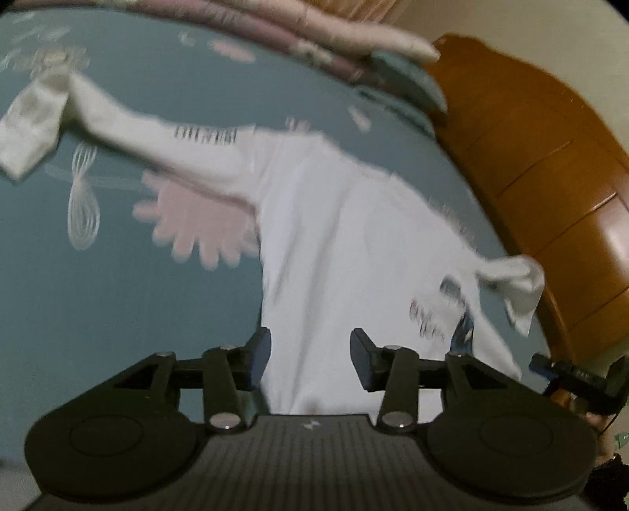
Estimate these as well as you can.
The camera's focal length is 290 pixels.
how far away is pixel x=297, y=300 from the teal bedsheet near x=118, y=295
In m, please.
0.170 m
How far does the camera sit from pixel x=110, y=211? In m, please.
0.233 m
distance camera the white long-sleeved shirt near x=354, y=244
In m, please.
0.388 m
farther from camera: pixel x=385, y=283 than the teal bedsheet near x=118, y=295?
Yes
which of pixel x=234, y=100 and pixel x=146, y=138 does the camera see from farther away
Pixel x=234, y=100
